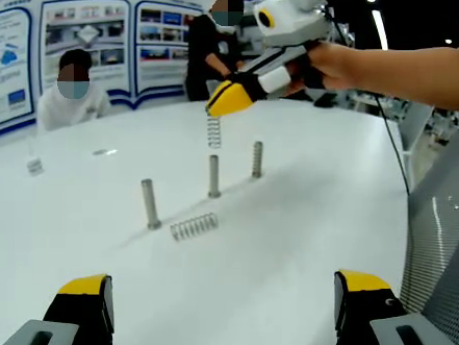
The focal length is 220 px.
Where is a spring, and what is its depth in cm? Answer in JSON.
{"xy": [186, 229], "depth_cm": 24.2}
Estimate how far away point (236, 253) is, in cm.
20.9
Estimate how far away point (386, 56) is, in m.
0.180
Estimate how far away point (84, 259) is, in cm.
18.7
